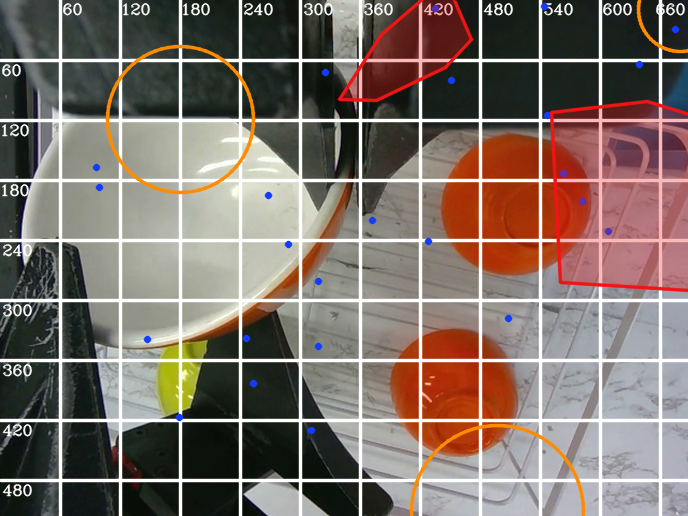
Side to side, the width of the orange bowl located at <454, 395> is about 10 centimetres.
